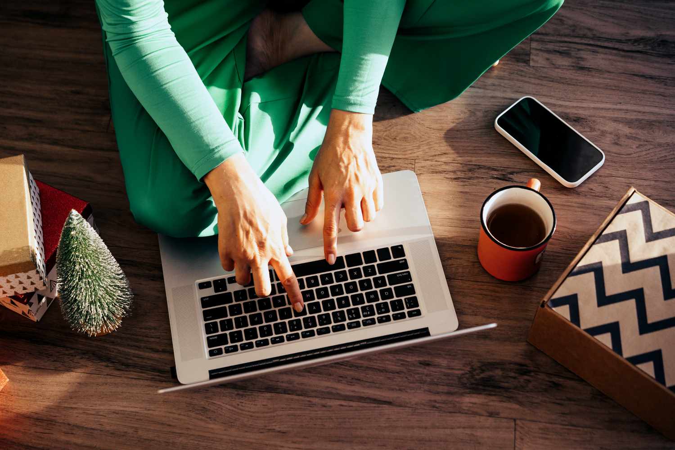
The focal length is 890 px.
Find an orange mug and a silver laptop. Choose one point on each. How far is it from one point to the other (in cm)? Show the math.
Orange mug: pixel (511, 227), depth ≈ 112.3 cm
Silver laptop: pixel (335, 294), depth ≈ 113.1 cm
Gap in the image plane ≈ 23.9 cm
Depth gap = 113.1 - 112.3 = 0.8 cm
Distance = √(gap in the image plane² + depth gap²) = √(23.9² + 0.8²) = 23.9 cm
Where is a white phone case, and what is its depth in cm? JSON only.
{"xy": [538, 160], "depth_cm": 123.2}
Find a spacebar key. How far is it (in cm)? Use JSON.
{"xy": [317, 267], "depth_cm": 114.3}
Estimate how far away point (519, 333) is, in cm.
114.3
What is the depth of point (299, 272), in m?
1.140
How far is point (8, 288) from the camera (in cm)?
107.7
